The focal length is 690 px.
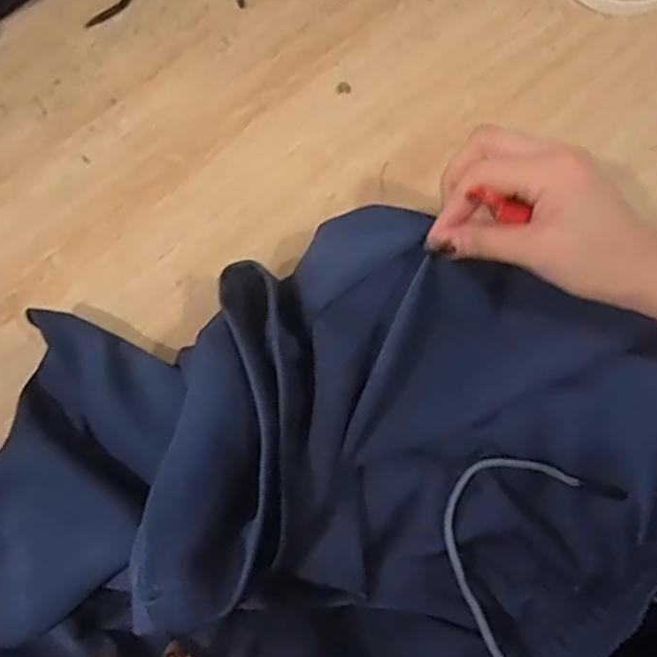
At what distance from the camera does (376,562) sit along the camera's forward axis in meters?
0.376

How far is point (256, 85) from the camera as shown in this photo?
0.479 metres

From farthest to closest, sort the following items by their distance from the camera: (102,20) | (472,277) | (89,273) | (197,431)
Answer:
(102,20), (89,273), (472,277), (197,431)

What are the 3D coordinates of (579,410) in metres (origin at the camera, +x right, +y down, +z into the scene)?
(0.144, 0.047, 0.385)

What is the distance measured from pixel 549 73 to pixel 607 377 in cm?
22.0

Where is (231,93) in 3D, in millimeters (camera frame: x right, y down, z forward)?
(-65, -159, 479)

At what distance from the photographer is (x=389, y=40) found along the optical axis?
486mm

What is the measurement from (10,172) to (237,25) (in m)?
0.185

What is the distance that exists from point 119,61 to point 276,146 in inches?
5.07

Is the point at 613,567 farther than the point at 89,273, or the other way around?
the point at 89,273

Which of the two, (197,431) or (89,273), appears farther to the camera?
(89,273)

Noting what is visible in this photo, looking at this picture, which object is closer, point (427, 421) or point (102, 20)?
point (427, 421)

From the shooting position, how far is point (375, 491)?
14.90 inches

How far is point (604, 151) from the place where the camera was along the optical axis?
1.475 feet

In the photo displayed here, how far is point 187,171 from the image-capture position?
0.466 m

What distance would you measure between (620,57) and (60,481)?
0.447 metres

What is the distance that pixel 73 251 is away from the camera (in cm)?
45.5

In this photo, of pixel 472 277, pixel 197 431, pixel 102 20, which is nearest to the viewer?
pixel 197 431

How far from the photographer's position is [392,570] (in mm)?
372

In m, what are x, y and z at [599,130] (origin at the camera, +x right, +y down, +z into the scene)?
(0.181, -0.131, 0.455)

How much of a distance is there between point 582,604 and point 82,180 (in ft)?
1.323

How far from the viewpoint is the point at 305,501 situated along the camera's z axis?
0.357m

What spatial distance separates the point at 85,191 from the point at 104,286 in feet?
0.225
